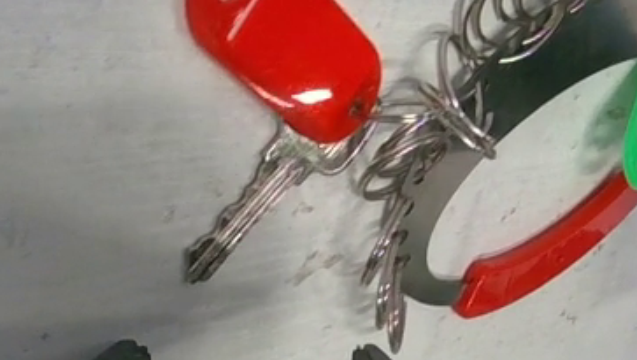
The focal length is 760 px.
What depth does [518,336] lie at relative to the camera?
0.833 feet

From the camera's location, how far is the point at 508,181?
0.211 metres

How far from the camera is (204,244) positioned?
147 mm

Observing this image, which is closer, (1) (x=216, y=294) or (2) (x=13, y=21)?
(2) (x=13, y=21)

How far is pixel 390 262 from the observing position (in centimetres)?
18.7

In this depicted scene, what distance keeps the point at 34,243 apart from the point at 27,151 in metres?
0.016

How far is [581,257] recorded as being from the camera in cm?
24.6

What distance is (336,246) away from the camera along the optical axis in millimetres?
174

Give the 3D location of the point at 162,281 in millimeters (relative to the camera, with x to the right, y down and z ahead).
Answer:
(-30, 20, 144)

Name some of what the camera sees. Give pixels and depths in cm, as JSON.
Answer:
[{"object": "red-headed key", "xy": [279, 32], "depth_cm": 13.5}]

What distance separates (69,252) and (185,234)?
0.023 metres

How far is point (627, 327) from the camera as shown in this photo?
318 millimetres

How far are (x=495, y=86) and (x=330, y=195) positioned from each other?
1.92 inches

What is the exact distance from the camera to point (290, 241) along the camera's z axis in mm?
163

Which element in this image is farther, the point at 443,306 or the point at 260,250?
the point at 443,306

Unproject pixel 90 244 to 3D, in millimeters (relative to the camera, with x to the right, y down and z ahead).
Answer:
(-40, 11, 130)

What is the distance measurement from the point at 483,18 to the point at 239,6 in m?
0.068
